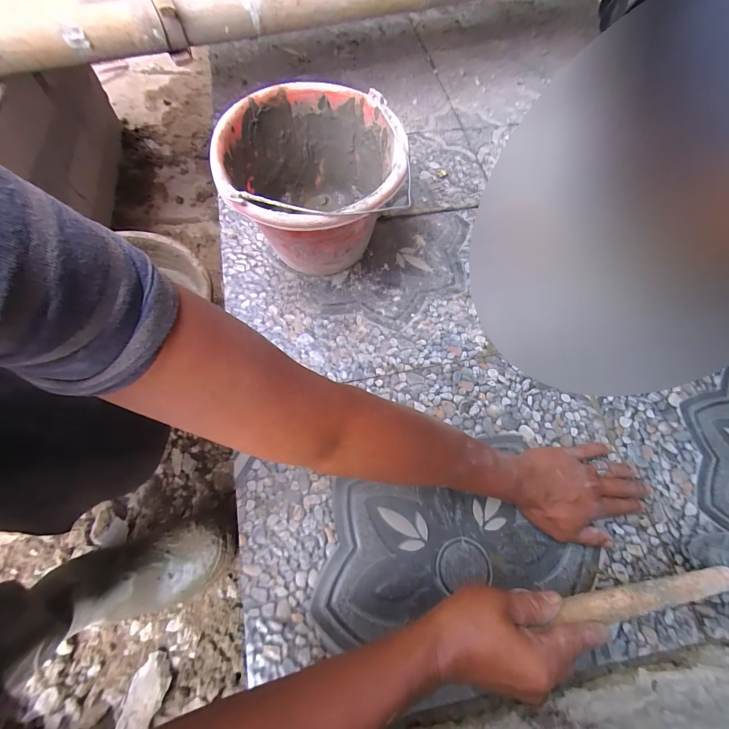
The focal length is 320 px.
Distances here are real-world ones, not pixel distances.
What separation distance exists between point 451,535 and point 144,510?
1.532ft

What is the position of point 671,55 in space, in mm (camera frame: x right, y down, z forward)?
(336, -338, 353)

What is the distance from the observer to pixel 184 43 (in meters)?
0.493

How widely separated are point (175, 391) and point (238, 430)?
46 millimetres

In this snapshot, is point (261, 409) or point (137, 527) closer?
point (261, 409)

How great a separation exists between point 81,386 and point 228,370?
0.073 meters

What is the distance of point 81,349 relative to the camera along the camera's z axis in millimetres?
160

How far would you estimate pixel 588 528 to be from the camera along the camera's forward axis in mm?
376

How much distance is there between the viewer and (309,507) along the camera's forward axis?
1.284 feet

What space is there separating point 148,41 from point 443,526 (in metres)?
0.787

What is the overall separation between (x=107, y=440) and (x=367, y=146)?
497mm

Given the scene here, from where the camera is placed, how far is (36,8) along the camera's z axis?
44.1cm

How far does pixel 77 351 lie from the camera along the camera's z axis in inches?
6.28

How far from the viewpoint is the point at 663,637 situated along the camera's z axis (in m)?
0.359

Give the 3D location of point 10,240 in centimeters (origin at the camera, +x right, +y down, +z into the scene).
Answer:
(-13.9, -4.9, 12.7)

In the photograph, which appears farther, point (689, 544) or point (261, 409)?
point (689, 544)

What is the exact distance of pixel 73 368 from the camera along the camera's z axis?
0.547 ft

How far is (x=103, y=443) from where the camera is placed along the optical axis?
0.294 m

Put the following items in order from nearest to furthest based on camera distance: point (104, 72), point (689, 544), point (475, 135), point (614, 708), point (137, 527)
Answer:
1. point (614, 708)
2. point (689, 544)
3. point (137, 527)
4. point (475, 135)
5. point (104, 72)

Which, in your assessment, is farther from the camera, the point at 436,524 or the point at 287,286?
the point at 287,286

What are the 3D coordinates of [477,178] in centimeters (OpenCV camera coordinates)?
(20.9, -34.5, 59.9)

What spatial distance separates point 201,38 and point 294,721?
802 mm

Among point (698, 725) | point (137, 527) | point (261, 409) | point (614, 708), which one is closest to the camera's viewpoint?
point (261, 409)
